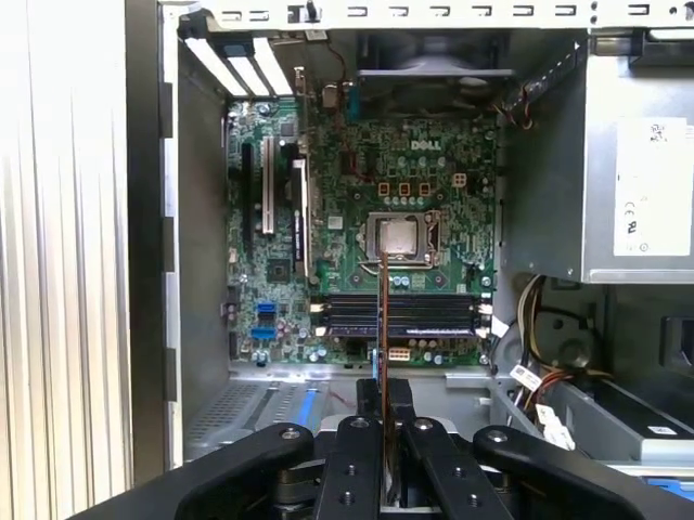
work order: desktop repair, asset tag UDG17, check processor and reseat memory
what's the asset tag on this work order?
UDG17
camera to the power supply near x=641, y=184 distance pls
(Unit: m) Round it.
0.24
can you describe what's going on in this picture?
a black gripper is reaching into an open desktop computer case. inside there's a green motherboard with a bare processor, memory slots and a fan, plus a big metal box with a label and bundles of cables on the right.
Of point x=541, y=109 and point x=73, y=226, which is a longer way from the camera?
point x=73, y=226
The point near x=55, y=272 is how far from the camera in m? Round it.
0.42
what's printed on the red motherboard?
the board's green, and it says dell
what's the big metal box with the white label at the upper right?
it's the computer's power supply.
